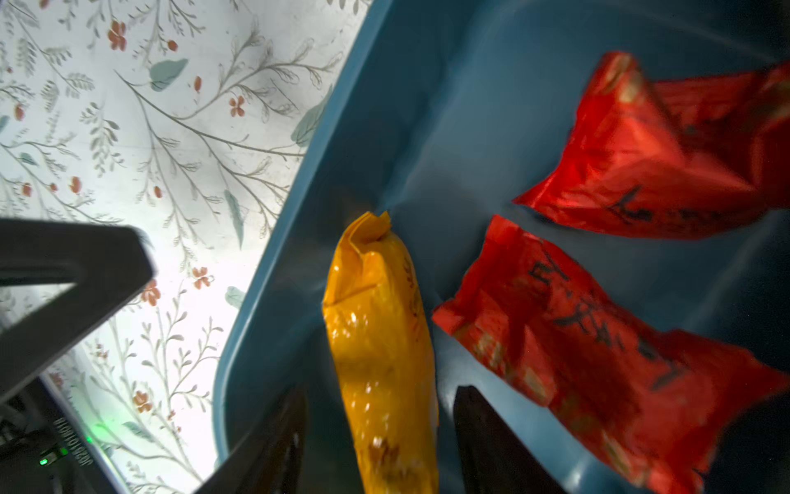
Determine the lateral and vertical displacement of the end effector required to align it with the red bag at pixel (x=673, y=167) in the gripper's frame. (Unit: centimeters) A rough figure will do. right 9; up 7
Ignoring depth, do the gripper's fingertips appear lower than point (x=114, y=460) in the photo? no
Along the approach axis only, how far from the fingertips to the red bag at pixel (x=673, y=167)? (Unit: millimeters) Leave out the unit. 23
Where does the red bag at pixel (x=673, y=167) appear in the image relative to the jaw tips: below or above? above
